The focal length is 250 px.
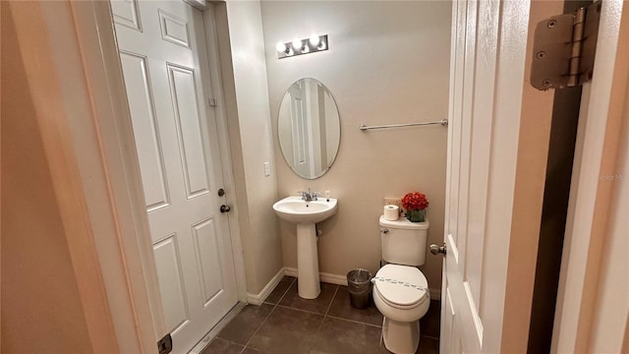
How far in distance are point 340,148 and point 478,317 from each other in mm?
1578

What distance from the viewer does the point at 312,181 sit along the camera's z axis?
7.22 ft

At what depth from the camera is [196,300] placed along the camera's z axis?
167 cm

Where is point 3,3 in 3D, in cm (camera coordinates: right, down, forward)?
(-52, -29, 42)

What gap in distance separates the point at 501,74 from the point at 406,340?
5.37 ft

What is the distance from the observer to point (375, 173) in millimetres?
1984

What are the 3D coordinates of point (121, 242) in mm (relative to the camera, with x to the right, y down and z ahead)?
(-406, 137, 530)

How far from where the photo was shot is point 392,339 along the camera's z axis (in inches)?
61.6

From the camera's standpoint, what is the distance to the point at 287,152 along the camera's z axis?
224cm

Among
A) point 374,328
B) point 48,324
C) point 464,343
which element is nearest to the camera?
point 48,324

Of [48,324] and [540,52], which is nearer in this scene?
[540,52]

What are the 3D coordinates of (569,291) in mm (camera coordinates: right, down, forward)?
(345, 155, 341)

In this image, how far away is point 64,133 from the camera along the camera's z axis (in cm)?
45

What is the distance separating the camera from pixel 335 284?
229 cm

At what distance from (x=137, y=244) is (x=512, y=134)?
29.5 inches

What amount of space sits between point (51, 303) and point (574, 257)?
92 cm

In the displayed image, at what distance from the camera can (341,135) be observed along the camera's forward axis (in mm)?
2037

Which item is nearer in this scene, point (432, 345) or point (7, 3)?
point (7, 3)

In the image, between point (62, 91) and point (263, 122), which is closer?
point (62, 91)

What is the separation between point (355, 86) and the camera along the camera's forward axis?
1938 millimetres

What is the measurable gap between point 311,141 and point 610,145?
76.4 inches

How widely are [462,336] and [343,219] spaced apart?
1.43 meters

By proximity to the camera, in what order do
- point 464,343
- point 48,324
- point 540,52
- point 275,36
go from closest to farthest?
point 540,52, point 48,324, point 464,343, point 275,36
